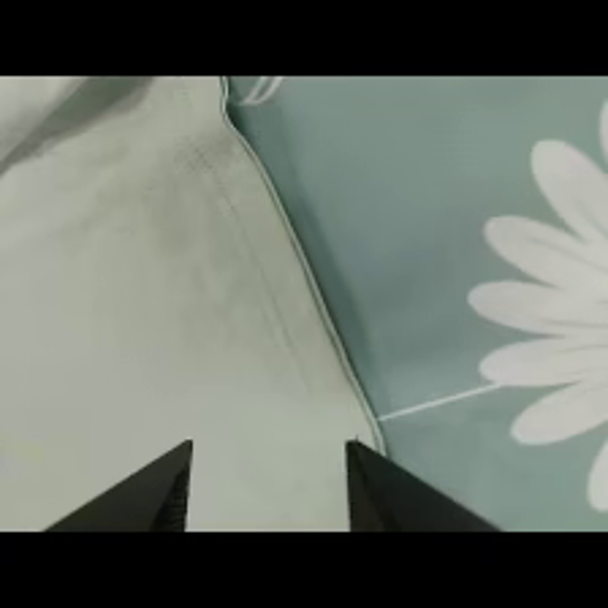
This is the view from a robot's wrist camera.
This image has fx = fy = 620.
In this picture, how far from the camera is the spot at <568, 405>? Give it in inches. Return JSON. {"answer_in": 7}
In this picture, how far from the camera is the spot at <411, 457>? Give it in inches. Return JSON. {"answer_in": 9}
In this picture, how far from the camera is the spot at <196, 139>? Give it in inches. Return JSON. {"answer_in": 9}
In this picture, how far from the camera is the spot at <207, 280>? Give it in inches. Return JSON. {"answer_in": 10}
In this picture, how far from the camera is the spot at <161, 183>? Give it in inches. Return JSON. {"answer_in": 9}
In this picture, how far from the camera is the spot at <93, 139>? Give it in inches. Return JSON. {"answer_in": 10}
